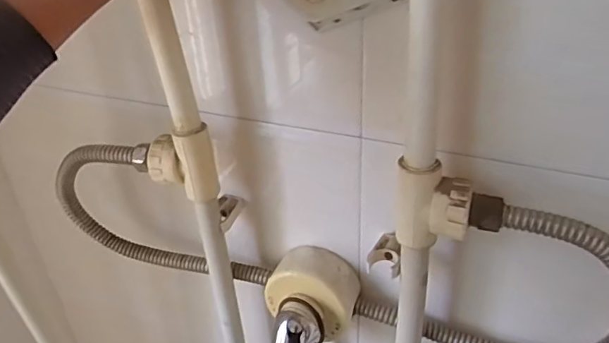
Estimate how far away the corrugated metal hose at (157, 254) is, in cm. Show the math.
Endpoints: (62, 161), (266, 281)
True size ≈ 21.5 cm
Size in the image = sqrt((266 - 62)^2 + (281 - 161)^2) = 237 px
Focal length ≈ 500 px
Depth = focal length * true size / size in the image = 500 * 21.5 / 237 = 45.4 cm
